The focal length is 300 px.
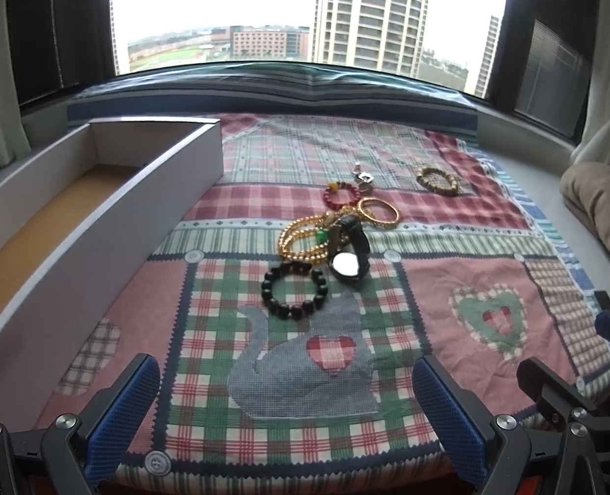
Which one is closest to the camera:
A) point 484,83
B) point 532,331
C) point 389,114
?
point 532,331

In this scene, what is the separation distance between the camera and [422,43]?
0.740 metres

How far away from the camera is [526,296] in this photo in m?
0.344

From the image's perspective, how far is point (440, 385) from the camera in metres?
0.087

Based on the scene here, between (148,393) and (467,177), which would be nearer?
(148,393)

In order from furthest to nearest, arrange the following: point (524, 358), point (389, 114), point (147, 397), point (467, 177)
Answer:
point (389, 114) → point (467, 177) → point (524, 358) → point (147, 397)

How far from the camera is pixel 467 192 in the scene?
1.746 feet

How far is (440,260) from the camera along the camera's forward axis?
0.376 metres

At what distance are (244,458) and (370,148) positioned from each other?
603 millimetres

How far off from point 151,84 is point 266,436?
0.796 metres

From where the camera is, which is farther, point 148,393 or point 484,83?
point 484,83

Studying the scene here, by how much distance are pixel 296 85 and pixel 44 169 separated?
0.589 m

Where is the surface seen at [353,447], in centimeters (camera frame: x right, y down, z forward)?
(4.1, 15.7, 20.0)

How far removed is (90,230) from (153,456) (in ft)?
0.674

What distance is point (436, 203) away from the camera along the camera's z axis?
0.487 m

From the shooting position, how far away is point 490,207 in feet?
1.659

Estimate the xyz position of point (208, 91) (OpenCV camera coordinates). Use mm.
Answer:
(-232, -395, 659)

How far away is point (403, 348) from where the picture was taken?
0.895 feet

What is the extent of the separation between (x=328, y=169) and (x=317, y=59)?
19.04 inches

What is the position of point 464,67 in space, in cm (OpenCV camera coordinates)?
(54.3, -61.3, 78.3)

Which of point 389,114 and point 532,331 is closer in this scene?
point 532,331

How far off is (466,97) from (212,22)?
2.633 ft

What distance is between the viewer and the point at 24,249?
31.5 cm
